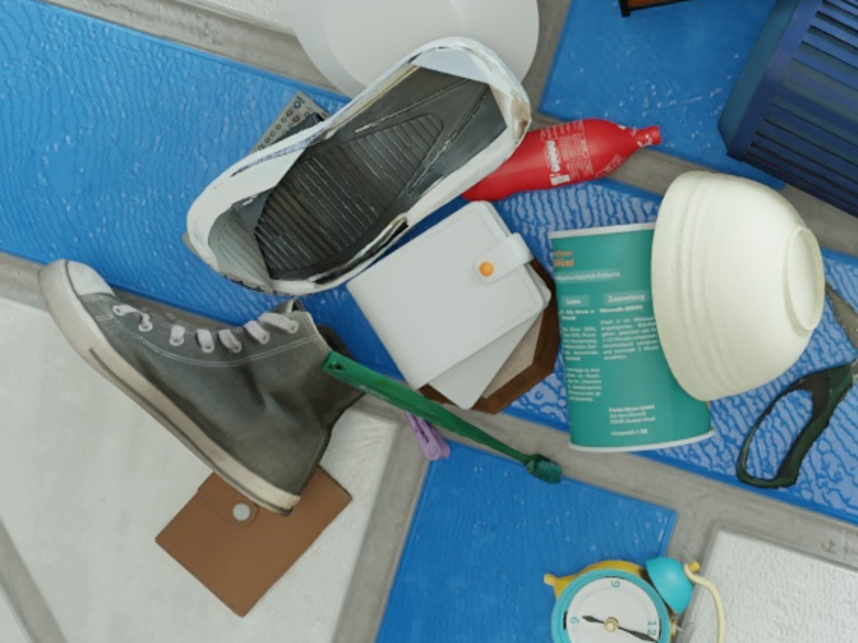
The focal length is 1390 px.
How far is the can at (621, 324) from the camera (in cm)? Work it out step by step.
Edge pixels: (614, 225), (644, 451)
Actual size across the line of sight ≈ 15.2 cm
Size in the image = sqrt((644 - 614)^2 + (451 - 225)^2) = 228 px
Depth = focal length * actual size / size in the image = 1390 * 15.2 / 228 = 92.7 cm
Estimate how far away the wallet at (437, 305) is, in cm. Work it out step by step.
Edge pixels: (390, 357), (535, 263)
Actual size across the line of sight ≈ 11.7 cm
Size in the image = sqrt((535 - 390)^2 + (357 - 263)^2) = 173 px
Depth = focal length * actual size / size in the image = 1390 * 11.7 / 173 = 94.0 cm
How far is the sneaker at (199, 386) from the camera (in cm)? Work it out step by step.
Edge pixels: (54, 260), (311, 478)
Actual size across the line of sight ≈ 23.0 cm
Size in the image = sqrt((311 - 54)^2 + (478 - 260)^2) = 337 px
Depth = focal length * actual size / size in the image = 1390 * 23.0 / 337 = 94.9 cm
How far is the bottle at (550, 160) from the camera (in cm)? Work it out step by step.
Edge pixels: (481, 180), (660, 142)
Actual size across the line of sight ≈ 12.6 cm
Size in the image = sqrt((660 - 481)^2 + (180 - 142)^2) = 183 px
Depth = focal length * actual size / size in the image = 1390 * 12.6 / 183 = 95.7 cm
